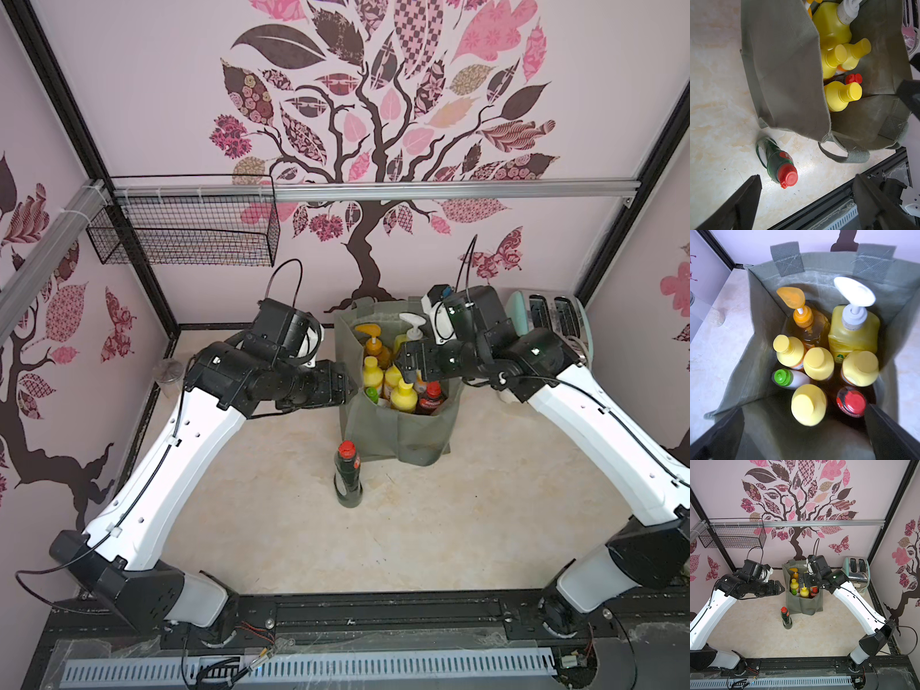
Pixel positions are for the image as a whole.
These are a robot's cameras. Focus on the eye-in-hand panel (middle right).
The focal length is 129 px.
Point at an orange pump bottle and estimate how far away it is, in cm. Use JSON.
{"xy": [802, 319], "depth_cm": 23.0}
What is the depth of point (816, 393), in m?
0.187
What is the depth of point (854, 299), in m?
0.150
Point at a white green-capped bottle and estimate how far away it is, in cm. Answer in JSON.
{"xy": [784, 378], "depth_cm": 22.6}
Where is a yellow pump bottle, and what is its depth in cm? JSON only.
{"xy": [854, 333], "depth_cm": 20.3}
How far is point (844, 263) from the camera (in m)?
0.162
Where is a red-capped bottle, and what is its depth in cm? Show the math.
Position in the image: (851, 403)
Edge pixels: (845, 413), (857, 390)
Span in the image = √((857 - 845)² + (413 - 390)²) = 26 px
Physical span ≈ 4.0 cm
Distance from the camera = focal length × physical span / span in the image = 129 × 4.0 / 26 = 19.8 cm
